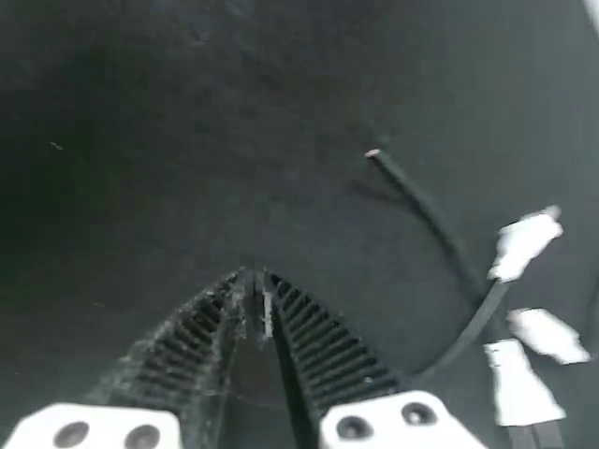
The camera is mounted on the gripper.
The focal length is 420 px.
camera range to the loose plugs @ <525, 243> ... 23 centimeters
nearer item, the surface at <452, 76> vs the surface at <329, 219> ... the surface at <329, 219>
the surface at <344, 32> camera depth ... 20 centimeters
